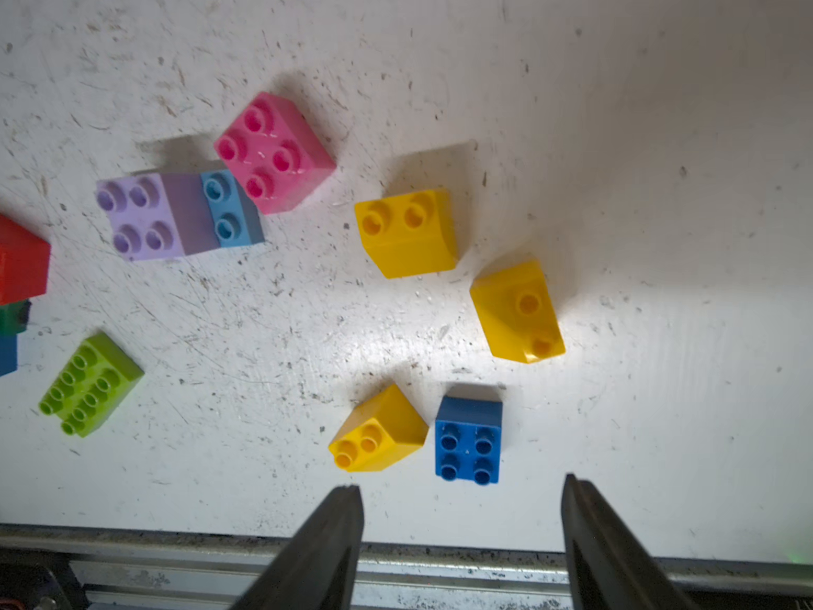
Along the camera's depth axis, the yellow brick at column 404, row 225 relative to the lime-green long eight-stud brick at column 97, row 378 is closer.
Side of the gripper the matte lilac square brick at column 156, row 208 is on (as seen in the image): left
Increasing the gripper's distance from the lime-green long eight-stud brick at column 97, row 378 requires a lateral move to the right.
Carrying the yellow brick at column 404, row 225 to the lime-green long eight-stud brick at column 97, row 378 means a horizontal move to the left in the frame.
